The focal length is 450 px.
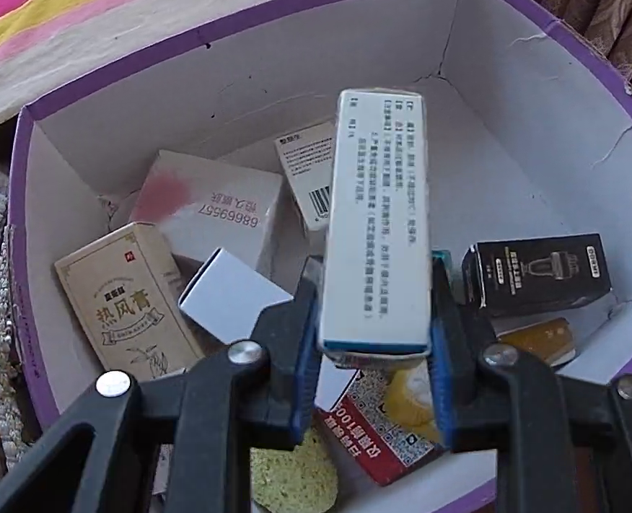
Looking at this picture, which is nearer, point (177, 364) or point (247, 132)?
point (177, 364)

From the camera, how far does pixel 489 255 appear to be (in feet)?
0.769

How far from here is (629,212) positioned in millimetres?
219

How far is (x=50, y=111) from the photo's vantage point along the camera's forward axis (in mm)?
203

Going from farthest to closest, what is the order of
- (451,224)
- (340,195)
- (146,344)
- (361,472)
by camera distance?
(451,224), (361,472), (146,344), (340,195)

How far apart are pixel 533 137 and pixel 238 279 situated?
0.709ft

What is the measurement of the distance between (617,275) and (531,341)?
0.288 ft

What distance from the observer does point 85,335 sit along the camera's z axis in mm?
203

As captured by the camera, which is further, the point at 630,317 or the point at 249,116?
the point at 249,116

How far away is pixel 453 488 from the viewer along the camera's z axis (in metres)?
0.152

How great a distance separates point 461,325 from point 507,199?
22.6 centimetres

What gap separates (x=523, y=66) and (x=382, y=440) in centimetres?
24.3

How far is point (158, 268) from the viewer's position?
0.203 m

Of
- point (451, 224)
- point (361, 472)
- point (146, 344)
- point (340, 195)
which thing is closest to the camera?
point (340, 195)

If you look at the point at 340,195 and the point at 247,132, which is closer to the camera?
the point at 340,195

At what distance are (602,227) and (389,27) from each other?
19.7 centimetres

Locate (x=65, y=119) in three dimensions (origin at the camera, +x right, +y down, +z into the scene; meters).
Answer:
(-0.144, -0.067, 0.213)

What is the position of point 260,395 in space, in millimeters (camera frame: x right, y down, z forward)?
(-11, 27, 82)

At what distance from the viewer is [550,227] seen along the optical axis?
277 millimetres

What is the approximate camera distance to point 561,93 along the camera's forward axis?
230 millimetres

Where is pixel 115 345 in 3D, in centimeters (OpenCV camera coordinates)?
(-9.8, 4.7, 20.0)

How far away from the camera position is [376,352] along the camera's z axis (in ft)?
0.311

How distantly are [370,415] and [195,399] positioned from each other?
161 millimetres
